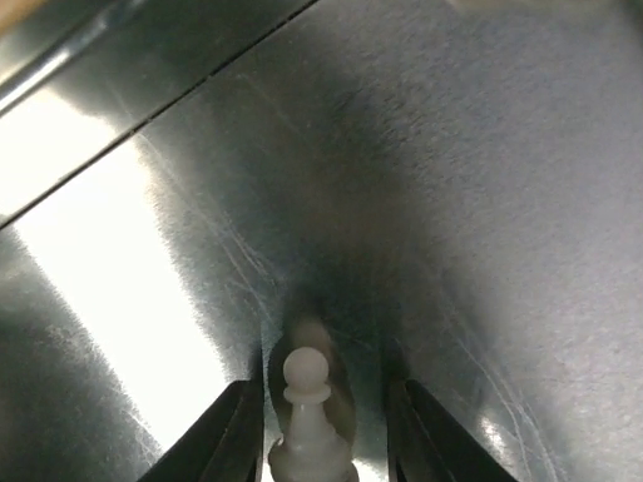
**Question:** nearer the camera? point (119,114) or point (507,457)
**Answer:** Point (119,114).

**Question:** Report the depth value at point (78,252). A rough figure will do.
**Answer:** 96 mm.

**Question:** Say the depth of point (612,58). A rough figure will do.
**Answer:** 84 mm.

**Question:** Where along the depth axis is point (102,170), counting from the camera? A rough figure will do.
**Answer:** 92 mm.

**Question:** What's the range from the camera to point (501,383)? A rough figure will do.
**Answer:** 99 mm.

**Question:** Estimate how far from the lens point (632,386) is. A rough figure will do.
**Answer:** 97 mm.

